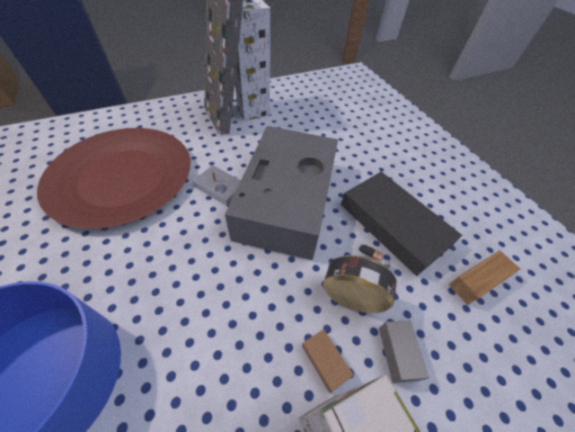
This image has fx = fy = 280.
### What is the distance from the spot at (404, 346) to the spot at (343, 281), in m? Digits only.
0.10

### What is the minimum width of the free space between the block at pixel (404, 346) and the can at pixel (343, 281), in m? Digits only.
0.01

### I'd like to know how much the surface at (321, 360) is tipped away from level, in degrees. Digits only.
1

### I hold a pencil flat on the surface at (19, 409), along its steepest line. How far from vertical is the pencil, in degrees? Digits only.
90

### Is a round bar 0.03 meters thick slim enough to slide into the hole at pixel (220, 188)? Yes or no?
no

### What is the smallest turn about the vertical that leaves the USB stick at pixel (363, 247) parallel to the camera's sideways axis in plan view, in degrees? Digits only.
29

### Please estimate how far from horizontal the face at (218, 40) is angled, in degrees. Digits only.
78

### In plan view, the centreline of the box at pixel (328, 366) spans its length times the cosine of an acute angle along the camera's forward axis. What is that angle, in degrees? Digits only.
35

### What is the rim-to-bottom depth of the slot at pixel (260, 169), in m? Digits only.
0.01

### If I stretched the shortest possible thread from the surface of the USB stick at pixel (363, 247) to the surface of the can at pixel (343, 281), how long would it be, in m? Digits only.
0.05

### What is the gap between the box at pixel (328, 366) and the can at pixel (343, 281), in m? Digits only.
0.04

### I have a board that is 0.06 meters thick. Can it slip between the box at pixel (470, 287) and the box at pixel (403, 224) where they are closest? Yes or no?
no

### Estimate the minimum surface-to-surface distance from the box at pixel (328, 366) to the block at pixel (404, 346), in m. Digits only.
0.05

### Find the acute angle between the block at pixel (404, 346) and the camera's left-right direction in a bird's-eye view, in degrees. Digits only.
86

